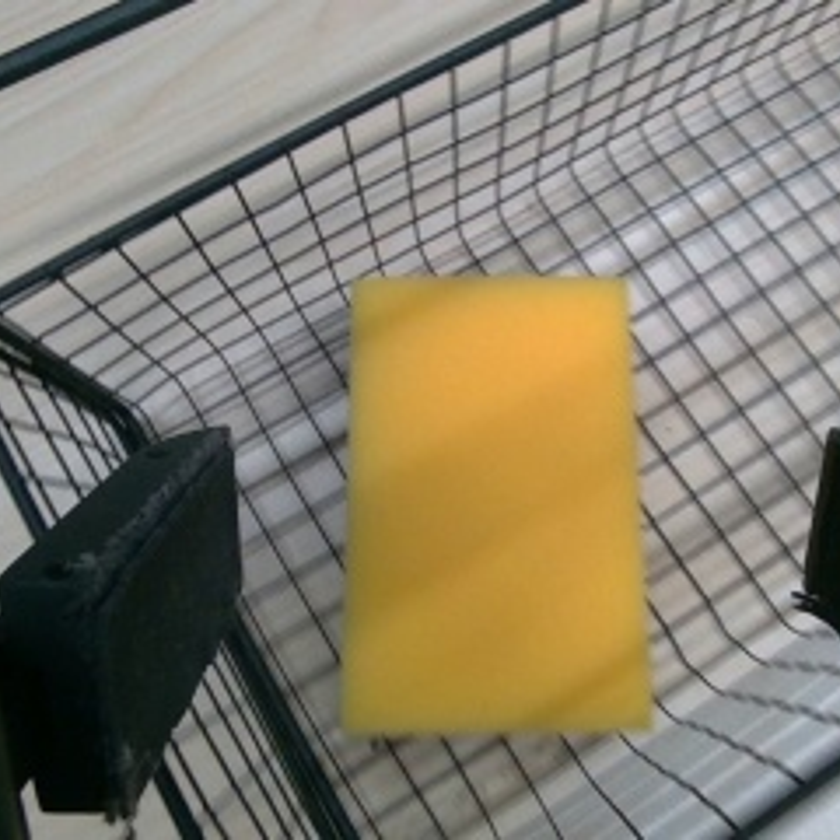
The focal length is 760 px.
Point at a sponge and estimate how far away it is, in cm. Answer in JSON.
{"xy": [498, 509], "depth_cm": 17.3}
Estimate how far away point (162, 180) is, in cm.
23.1
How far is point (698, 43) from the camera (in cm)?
23.2
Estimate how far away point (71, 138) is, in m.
0.234
